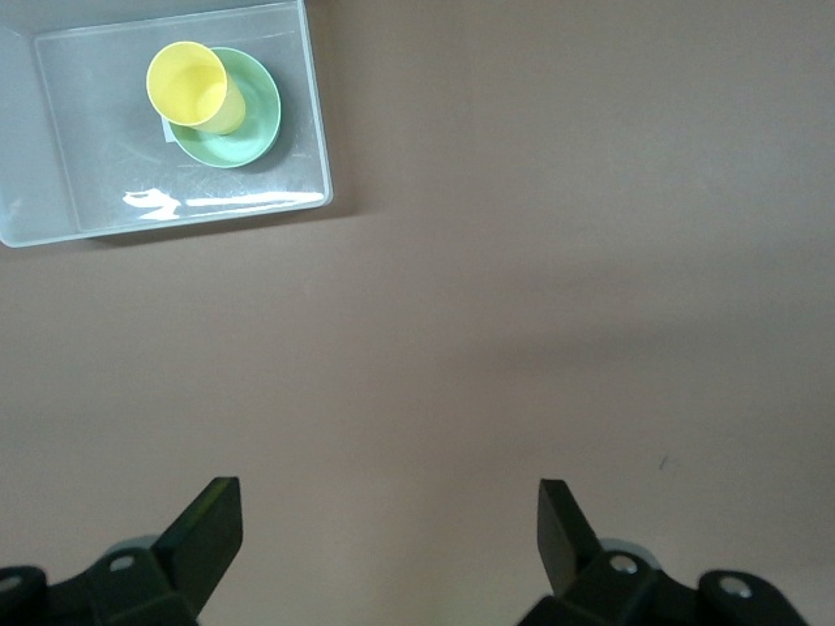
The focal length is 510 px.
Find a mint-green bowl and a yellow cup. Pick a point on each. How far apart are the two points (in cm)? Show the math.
Mint-green bowl: pixel (236, 149), depth: about 56.8 cm
Yellow cup: pixel (189, 85), depth: about 52.2 cm
Offset across the image: about 6.2 cm
Depth offset = 56.8 - 52.2 = 4.6 cm
Straight-line distance = sqrt(offset across the image^2 + depth offset^2) = sqrt(6.2^2 + 4.6^2) = 7.7 cm
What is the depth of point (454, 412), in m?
0.622
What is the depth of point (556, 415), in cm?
62.7
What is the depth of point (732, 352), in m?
0.623
